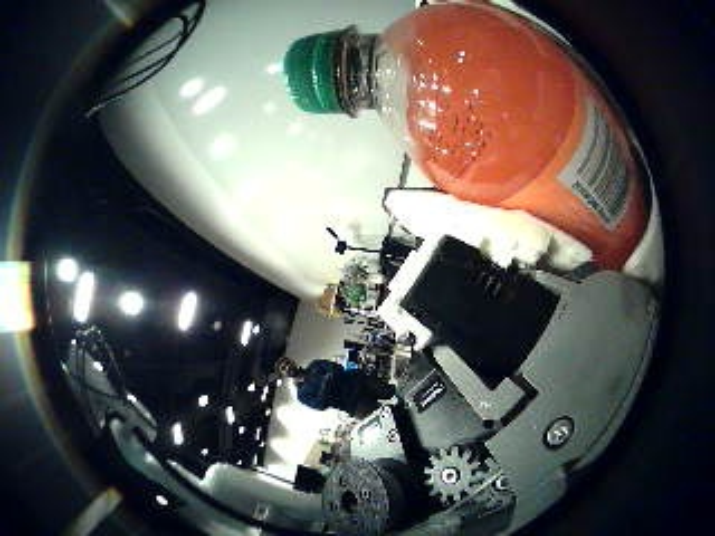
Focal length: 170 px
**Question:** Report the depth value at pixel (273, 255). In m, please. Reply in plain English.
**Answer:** Pixel (273, 255) appears at a camera distance of 2.23 m.

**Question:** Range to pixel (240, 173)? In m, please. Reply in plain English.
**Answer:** The range from the camera to pixel (240, 173) is 0.90 m.

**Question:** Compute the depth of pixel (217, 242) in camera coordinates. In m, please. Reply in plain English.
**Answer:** From the lens, pixel (217, 242) is about 2.44 m away.

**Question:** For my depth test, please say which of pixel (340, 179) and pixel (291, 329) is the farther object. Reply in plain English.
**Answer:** Ranking pixel (340, 179) and pixel (291, 329) by depth, the farther comes out as pixel (291, 329).

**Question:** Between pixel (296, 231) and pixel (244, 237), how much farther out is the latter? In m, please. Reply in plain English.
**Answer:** Seen from the camera, pixel (244, 237) lies further off than pixel (296, 231) by about 0.44 m.

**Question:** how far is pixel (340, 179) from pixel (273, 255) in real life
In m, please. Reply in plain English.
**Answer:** Pixel (273, 255) and pixel (340, 179) sit about 1.78 m from each other.

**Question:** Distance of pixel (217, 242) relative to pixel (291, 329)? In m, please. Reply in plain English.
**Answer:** distance from pixel (291, 329) to pixel (217, 242) is roughly 4.31 m

